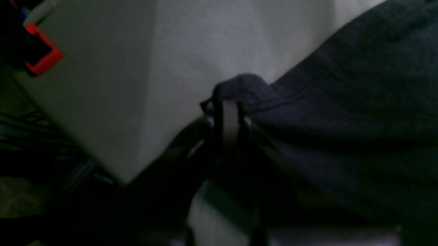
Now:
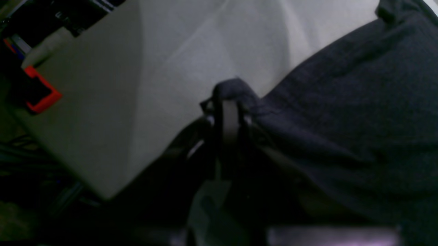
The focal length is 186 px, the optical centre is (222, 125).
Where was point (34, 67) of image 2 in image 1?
[36, 24]
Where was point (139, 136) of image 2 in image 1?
[152, 105]
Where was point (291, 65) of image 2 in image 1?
[335, 25]
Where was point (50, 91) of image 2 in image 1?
[50, 49]
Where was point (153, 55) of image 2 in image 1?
[168, 11]
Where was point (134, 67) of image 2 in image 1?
[146, 25]
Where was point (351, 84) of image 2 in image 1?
[407, 51]
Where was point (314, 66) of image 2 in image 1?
[363, 28]
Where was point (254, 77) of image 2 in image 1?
[288, 39]
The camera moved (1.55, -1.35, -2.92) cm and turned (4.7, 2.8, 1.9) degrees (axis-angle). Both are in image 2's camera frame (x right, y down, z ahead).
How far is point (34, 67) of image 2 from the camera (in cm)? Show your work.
In image 1: (36, 24)
Lens distortion: too large to triangulate
Depth by eye ≈ 20.2 cm
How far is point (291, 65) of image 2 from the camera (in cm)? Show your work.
In image 1: (335, 25)
Lens distortion: small
Without the rotation = (335, 25) rotated by (-4.7, -2.8, -1.9) degrees = (316, 43)
Disparity in x = 316 - 291 = 25 px
Pixels from centre = 316 - 222 = 94 px
Depth = (focal length * move right - pixels from centre * move ahead) / disparity = (186 * 1.55 - 94 * (-2.92)) / 25 = (288.3 - (-274.48)) / 25 = 562.78 / 25 = 22.5 cm
